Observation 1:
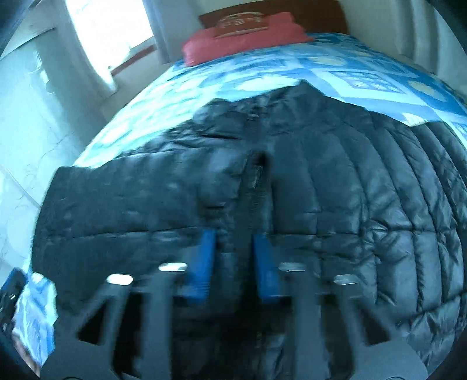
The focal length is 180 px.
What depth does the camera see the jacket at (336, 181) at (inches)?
5.6

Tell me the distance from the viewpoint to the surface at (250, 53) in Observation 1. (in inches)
27.1

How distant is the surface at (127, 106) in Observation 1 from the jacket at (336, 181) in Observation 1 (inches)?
35.1

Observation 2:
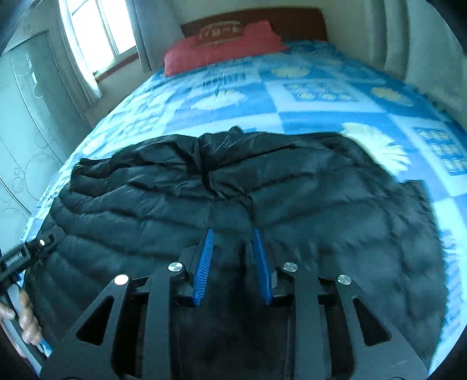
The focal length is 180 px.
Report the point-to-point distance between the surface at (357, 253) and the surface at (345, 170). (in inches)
3.5

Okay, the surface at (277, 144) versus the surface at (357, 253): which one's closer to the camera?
surface at (357, 253)

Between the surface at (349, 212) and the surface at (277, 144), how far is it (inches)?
4.1

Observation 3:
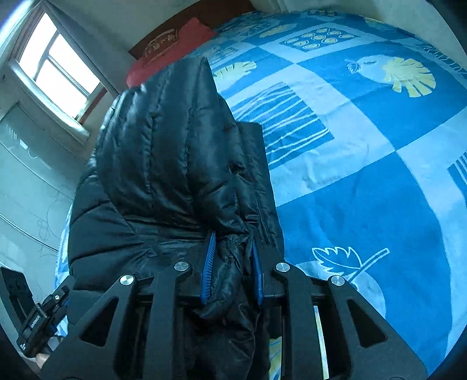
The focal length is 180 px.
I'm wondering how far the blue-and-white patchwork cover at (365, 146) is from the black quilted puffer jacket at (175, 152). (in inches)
6.0

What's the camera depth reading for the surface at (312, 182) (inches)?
5.2

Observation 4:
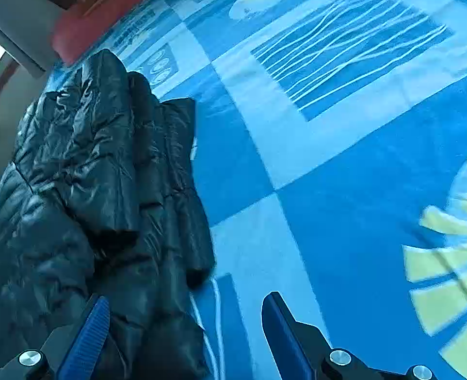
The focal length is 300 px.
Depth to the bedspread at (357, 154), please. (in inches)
6.5

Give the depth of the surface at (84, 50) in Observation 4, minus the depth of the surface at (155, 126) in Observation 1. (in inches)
29.8

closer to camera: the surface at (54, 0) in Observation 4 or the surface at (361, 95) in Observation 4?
surface at (361, 95) in Observation 4

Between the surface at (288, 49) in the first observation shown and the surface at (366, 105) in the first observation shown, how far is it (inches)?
25.2

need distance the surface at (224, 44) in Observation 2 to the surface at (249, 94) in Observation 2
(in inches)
28.9

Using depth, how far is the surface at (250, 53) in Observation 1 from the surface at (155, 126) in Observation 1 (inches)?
26.3

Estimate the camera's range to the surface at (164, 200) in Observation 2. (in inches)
7.0

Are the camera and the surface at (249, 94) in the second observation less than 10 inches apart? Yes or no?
No.

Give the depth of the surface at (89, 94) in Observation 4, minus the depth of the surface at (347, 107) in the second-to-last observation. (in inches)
2.8

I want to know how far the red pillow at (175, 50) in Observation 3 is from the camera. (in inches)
36.1

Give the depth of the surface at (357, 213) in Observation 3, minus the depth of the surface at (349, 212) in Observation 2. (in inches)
-1.3

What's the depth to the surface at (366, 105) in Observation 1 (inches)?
8.4

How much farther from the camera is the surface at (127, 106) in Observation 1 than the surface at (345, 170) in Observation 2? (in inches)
20.6

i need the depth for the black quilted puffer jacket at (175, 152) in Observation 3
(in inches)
4.8

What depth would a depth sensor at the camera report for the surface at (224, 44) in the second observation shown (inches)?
31.3

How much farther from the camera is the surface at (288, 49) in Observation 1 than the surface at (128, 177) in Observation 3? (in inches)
18.5

